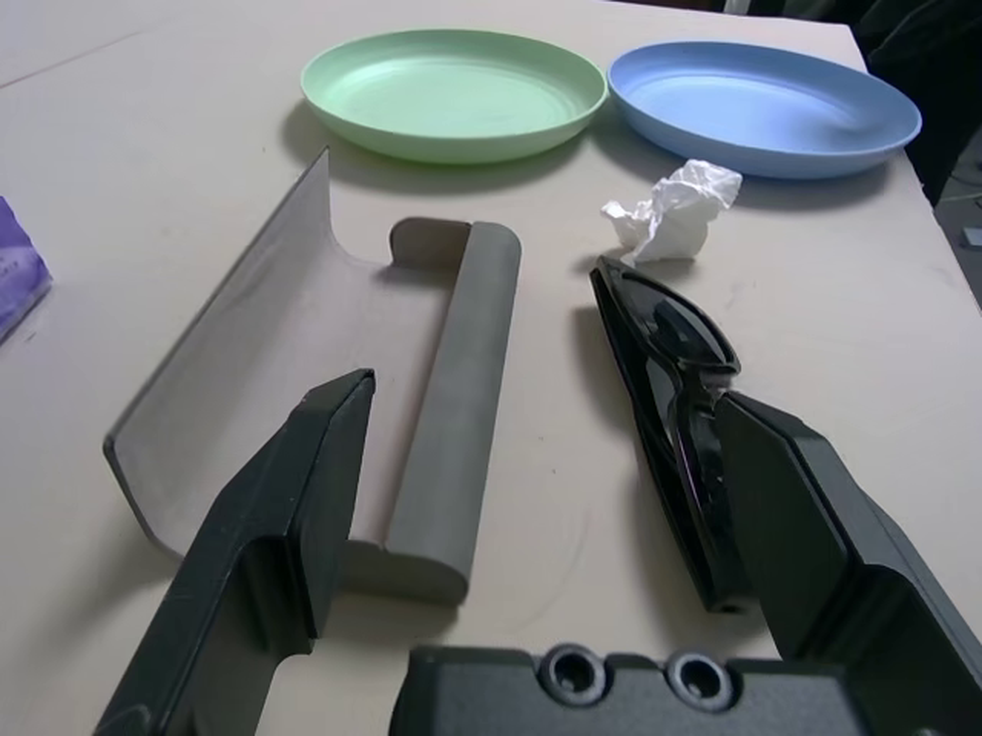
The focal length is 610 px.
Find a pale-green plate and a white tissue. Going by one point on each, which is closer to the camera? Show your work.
Pale-green plate: pixel (421, 95), depth: about 40.7 cm
White tissue: pixel (666, 226), depth: about 27.2 cm
Comparison: 27.2 < 40.7
Answer: white tissue
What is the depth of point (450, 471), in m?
0.170
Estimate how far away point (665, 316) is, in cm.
23.7
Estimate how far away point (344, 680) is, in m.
0.156
